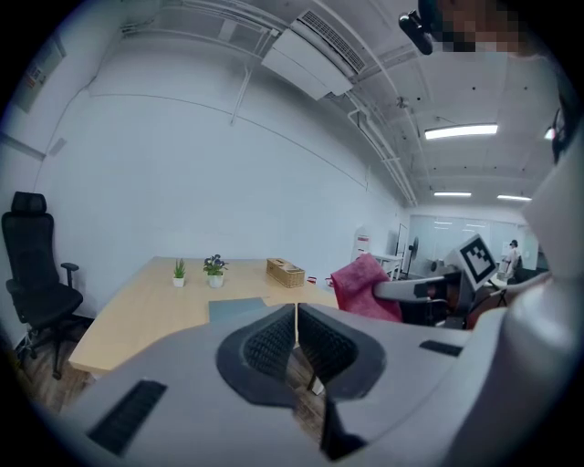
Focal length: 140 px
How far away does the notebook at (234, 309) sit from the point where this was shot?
It's roughly 17.6 inches from the lens.

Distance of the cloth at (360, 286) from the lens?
7.3 inches or so.

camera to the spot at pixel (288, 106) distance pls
Its depth is about 56.5 inches.

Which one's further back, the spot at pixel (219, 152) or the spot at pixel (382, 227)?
That would be the spot at pixel (382, 227).

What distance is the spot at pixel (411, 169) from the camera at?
Maybe 122.7 inches.

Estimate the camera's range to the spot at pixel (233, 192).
It's 47.1 inches away.

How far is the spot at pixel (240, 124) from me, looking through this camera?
Approximately 45.0 inches.

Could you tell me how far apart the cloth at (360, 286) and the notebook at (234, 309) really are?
roughly 18.0 inches

